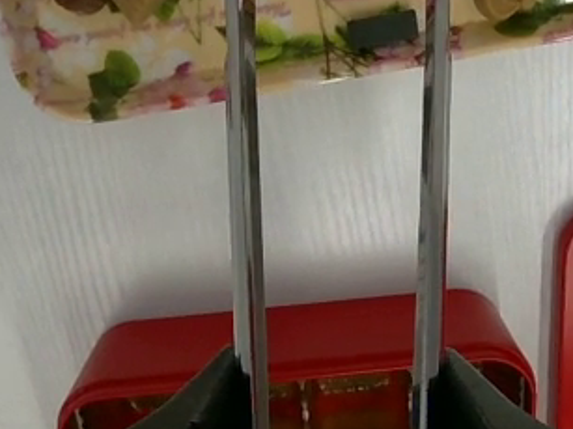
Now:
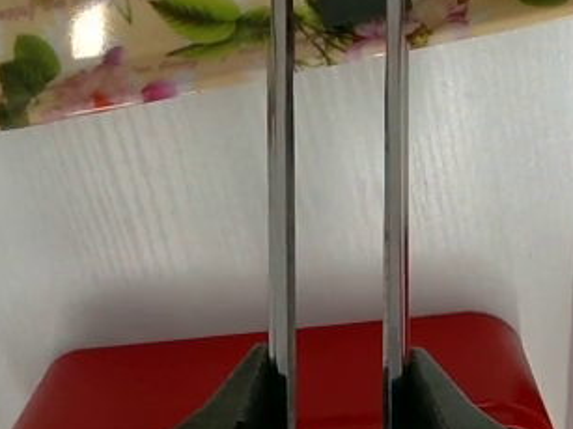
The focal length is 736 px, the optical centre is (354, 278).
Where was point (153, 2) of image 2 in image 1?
[219, 28]
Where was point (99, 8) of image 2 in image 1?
[176, 31]
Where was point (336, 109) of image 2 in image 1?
[356, 116]
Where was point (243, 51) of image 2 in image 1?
[288, 66]
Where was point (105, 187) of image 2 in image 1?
[165, 177]
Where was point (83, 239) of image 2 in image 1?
[142, 222]
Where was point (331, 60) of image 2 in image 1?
[358, 73]
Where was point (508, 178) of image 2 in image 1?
[489, 175]
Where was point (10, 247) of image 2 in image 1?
[79, 228]
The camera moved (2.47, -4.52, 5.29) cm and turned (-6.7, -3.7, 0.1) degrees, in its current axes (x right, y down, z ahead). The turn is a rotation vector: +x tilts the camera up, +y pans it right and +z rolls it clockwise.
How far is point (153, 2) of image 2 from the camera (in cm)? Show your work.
In image 1: (219, 28)
Lens distortion: small
Corrected for the turn = (219, 28) rotated by (6.7, 3.7, -0.1) degrees = (262, -69)
Shift in x = 262 - 153 = 109 px
Pixels from centre = 262 - 354 = -92 px
Depth = (focal length * move right - pixels from centre * move ahead) / shift = (736 * 2.47 - (-92) * 5.29) / 109 = (1817.92 - (-486.68)) / 109 = 2304.6 / 109 = 21.1 cm
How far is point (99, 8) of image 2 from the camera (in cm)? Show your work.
In image 1: (176, 31)
Lens distortion: small
Corrected for the turn = (176, 31) rotated by (6.7, 3.7, -0.1) degrees = (218, -65)
Shift in x = 218 - 99 = 119 px
Pixels from centre = 218 - 354 = -136 px
Depth = (focal length * move right - pixels from centre * move ahead) / shift = (736 * 2.47 - (-136) * 5.29) / 119 = (1817.92 - (-719.44)) / 119 = 2537.36 / 119 = 21.3 cm
